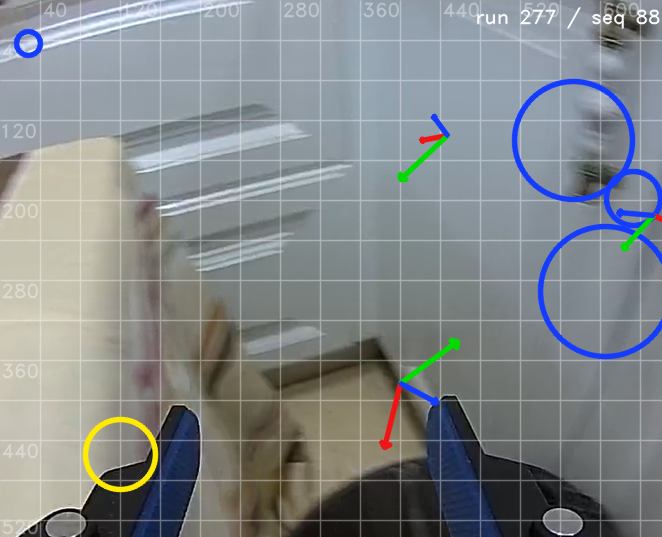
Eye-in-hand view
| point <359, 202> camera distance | 0.691 metres |
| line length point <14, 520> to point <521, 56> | 0.383 metres |
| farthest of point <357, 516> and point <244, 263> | Point <244, 263> |
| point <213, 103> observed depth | 0.556 metres |
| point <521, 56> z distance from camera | 0.344 metres |
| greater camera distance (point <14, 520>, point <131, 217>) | Point <131, 217> |
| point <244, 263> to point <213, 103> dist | 0.217 metres |
